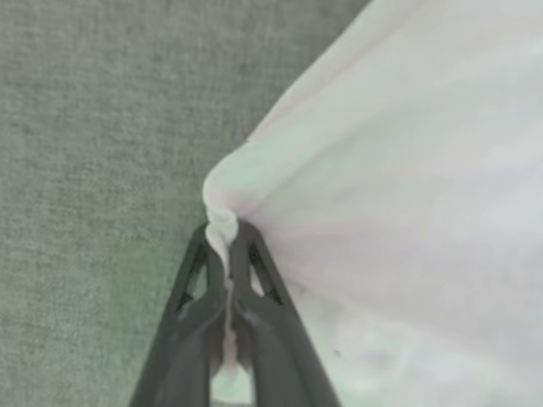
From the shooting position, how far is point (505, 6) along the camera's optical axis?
0.252ft

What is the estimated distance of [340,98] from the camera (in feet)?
0.277

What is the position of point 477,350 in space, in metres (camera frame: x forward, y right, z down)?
(0.106, 0.045, 0.032)

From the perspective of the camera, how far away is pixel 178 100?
87 mm

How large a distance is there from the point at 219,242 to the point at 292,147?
2.4 cm

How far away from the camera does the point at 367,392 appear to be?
4.32 inches

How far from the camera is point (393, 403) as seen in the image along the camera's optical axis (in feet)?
0.369

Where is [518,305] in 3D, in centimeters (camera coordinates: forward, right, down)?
(10.2, 5.1, 2.1)

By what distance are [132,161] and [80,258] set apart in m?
0.027

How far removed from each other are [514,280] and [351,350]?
3.7cm

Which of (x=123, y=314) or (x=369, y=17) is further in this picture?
(x=123, y=314)

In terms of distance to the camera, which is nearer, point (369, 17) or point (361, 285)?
point (369, 17)

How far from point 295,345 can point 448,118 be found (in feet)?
0.163

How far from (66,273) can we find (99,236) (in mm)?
14

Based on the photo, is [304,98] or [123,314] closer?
[304,98]

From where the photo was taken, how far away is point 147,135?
0.090 m

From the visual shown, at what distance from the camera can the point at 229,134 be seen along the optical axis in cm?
8.9

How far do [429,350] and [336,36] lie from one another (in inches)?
2.78

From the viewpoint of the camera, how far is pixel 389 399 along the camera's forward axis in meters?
0.112

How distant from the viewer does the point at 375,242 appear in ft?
0.321

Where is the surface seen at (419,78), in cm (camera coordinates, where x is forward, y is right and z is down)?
(8.2, 2.6, -2.2)
